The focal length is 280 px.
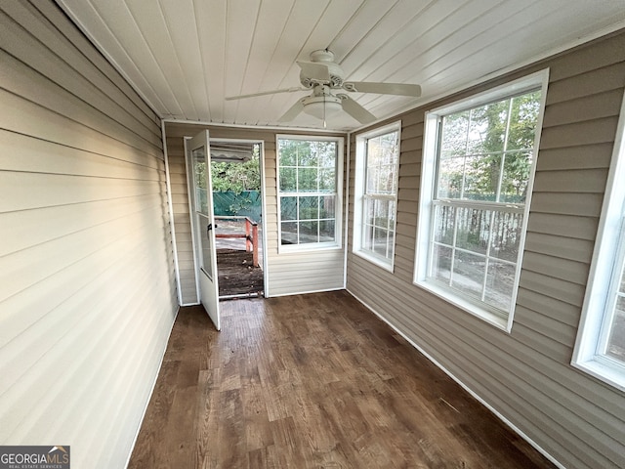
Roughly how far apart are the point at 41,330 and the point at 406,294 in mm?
2621

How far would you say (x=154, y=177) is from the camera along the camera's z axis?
275cm

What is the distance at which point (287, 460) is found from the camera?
1579 mm

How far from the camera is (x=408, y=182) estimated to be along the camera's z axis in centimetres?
267

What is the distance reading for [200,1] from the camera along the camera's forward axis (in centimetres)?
114

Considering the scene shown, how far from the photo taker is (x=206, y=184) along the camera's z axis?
279cm

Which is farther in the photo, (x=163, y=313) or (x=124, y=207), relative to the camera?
(x=163, y=313)

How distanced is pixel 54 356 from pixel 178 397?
1340 millimetres

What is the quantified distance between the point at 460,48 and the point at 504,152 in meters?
0.73

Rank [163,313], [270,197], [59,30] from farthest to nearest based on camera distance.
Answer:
1. [270,197]
2. [163,313]
3. [59,30]

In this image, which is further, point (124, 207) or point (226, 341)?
point (226, 341)

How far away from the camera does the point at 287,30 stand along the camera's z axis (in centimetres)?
135

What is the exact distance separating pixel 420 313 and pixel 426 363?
429mm

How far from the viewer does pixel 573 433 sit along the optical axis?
57.9 inches

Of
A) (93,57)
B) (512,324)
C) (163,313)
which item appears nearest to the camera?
(93,57)

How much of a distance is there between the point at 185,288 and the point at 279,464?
101 inches

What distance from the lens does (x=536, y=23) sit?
4.17ft

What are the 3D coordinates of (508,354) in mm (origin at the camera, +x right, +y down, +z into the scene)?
(1269, 775, 1808)

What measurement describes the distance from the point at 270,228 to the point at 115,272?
2238mm

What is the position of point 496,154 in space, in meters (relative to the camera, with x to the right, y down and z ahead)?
(1.25, -0.54, 1.89)

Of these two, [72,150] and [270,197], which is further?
[270,197]

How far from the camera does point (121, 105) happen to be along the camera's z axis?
187 centimetres

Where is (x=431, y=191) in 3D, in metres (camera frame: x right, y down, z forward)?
(1.06, -0.39, 2.49)
